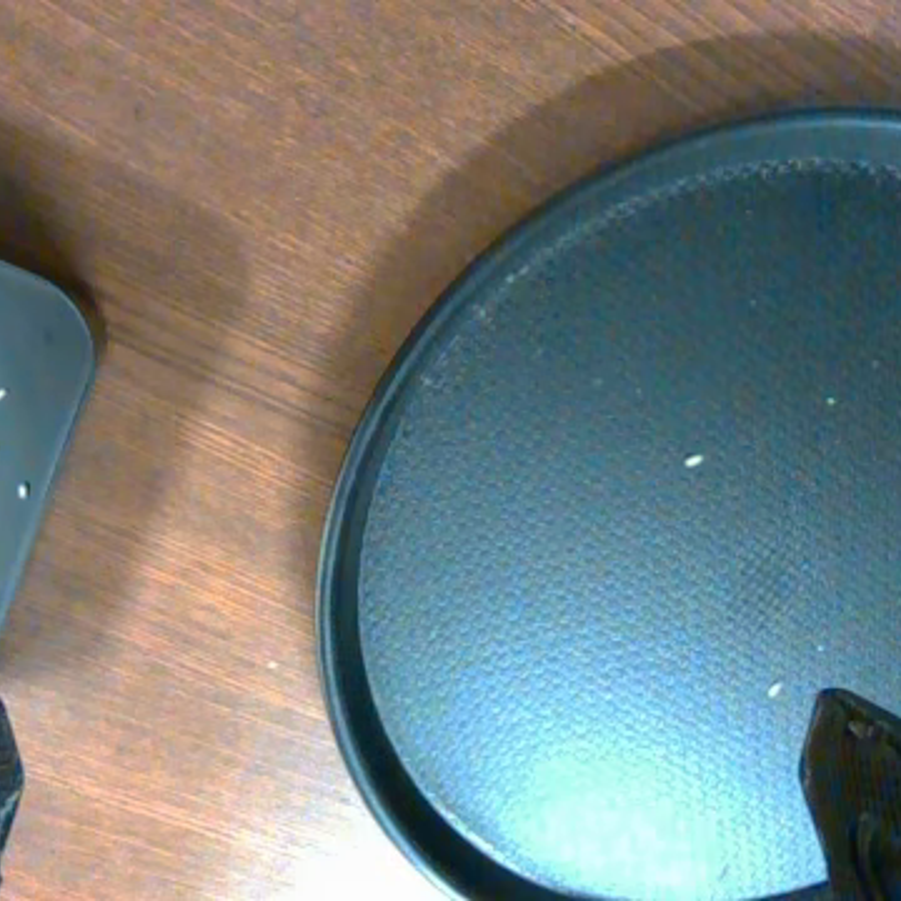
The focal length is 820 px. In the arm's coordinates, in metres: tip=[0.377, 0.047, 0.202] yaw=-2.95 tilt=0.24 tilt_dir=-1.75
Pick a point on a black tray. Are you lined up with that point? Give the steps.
Black tray: pixel (779, 451)
Spot straight below the gripper: (366, 416)
Error right in the picture ≈ 0.164 m
Error up in the picture ≈ -0.017 m
Picture right, in the arm's axes = (cos(yaw), sin(yaw)) = (cos(-2.95), sin(-2.95)) = (-0.982, -0.190)
Picture up, in the arm's axes = (-sin(yaw), cos(yaw)) = (0.190, -0.982)
Move = error right × picture right + error up × picture up = 0.164 × (-0.982, -0.190) + (-0.017) × (0.190, -0.982) = (-0.164, -0.014) m
Goal = tip + move = (0.377, 0.047) + (-0.164, -0.014) = (0.213, 0.033) m
Distance to move = √((-0.164)² + (-0.014)²) = 0.165 m
Lined up (within 0.02 m)? 0.165 ≥ 0.02, so no
